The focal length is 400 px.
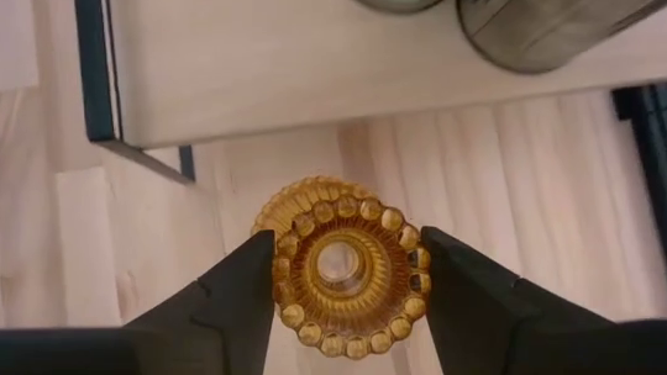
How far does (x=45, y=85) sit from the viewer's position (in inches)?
12.94

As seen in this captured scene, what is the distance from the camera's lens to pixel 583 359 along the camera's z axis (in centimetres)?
5.2

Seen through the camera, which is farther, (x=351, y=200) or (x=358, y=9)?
(x=358, y=9)

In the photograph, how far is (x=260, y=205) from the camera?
0.343m

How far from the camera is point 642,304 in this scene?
37.7 cm

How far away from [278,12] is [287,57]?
25 mm

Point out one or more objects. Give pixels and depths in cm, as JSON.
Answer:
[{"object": "amber holder", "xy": [342, 276], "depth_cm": 10.5}]

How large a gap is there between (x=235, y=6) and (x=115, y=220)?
219 mm

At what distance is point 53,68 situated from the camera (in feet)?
1.085

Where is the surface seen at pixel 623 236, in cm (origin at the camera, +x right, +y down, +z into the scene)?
(26.3, 4.4, 38.1)

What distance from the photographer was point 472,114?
374mm

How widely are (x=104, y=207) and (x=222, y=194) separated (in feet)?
0.332

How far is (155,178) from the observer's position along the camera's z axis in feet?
1.097

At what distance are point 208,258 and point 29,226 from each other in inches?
6.06

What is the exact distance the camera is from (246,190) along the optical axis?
1.126 feet

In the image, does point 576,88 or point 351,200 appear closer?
point 351,200

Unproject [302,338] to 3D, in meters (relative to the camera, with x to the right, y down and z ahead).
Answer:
(-0.008, 0.036, 0.097)

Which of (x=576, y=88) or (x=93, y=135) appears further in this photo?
(x=576, y=88)
